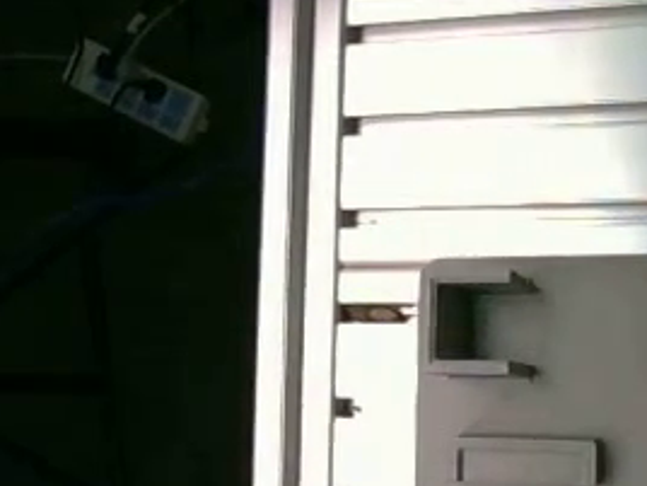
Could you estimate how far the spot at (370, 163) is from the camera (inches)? About 16.1 in.
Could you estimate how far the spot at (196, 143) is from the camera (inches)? About 51.1 in.
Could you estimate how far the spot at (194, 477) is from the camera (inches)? About 48.0 in.
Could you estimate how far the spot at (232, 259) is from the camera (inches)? About 49.2 in.
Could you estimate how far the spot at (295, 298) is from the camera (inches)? About 16.1 in.
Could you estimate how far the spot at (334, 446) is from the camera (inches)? About 15.6 in.
